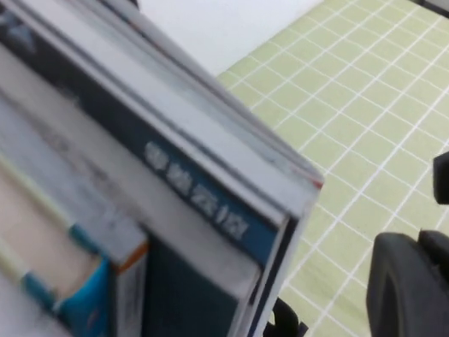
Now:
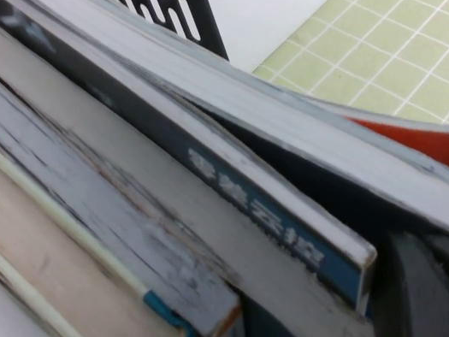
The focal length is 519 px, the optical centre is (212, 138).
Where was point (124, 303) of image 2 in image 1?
[52, 232]
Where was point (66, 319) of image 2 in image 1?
[2, 240]
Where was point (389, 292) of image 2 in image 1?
on the gripper
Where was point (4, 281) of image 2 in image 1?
out of view
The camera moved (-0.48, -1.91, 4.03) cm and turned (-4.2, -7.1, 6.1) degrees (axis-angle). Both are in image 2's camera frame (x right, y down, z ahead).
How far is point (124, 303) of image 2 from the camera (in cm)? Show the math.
In image 1: (52, 232)
Lens distortion: small
With the camera's turn undone = (52, 232) rotated by (4.2, 7.1, -6.1) degrees = (130, 204)
Disparity in y = 204 − 303 = -99 px
Pixels from centre = 204 − 138 = 66 px
Depth = (focal length × move down − pixels from centre × move ahead) ÷ disparity = (519 × (-1.91) − 66 × 4.03) ÷ (-99) = (-991.29 − 265.98) ÷ (-99) = -1257.27 ÷ (-99) = 12.7 cm
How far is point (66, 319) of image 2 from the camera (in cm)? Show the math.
In image 1: (2, 240)
Lens distortion: small
With the camera's turn undone = (2, 240) rotated by (4.2, 7.1, -6.1) degrees = (85, 215)
Disparity in y = 215 − 319 = -104 px
Pixels from centre = 215 − 138 = 77 px
Depth = (focal length × move down − pixels from centre × move ahead) ÷ disparity = (519 × (-1.91) − 77 × 4.03) ÷ (-104) = (-991.29 − 310.31) ÷ (-104) = -1301.6 ÷ (-104) = 12.5 cm
